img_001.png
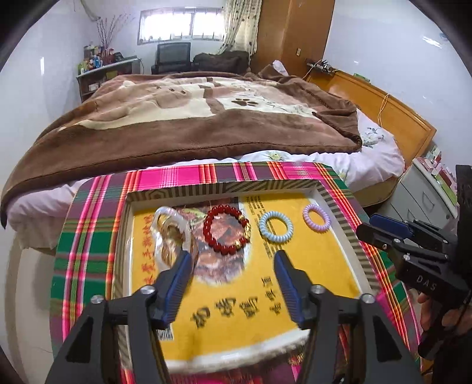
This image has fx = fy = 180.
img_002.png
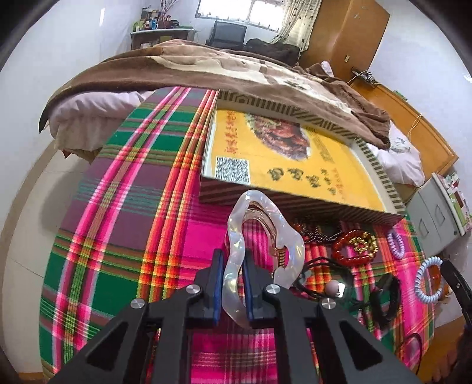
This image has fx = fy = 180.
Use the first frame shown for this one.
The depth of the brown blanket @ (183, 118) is 22.6in.
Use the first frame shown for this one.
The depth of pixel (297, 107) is 36.9in.
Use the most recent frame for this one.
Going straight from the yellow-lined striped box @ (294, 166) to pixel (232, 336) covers 8.4in.
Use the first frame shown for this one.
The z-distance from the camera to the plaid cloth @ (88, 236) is 8.2in.
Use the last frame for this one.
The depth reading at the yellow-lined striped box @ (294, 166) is 9.2in.
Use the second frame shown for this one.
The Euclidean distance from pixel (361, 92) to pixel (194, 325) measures 89.6in.
